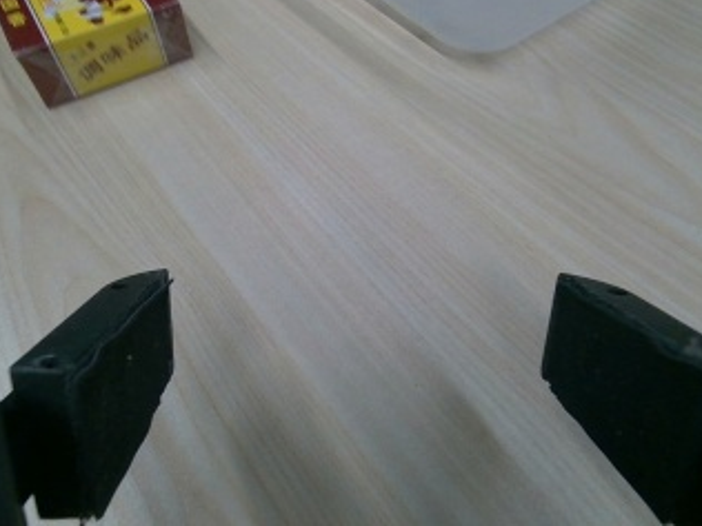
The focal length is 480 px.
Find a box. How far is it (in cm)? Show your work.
Location: (89, 41)
Endpoints: (12, 49), (189, 49)
Size in pixels = 189 - 12 = 177 px
Real size ≈ 6.0 cm
Depth = focal length * real size / size in pixels = 480 * 6.0 / 177 = 16.3 cm
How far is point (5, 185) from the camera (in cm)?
16.0
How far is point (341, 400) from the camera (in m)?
0.122
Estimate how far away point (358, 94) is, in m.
0.179
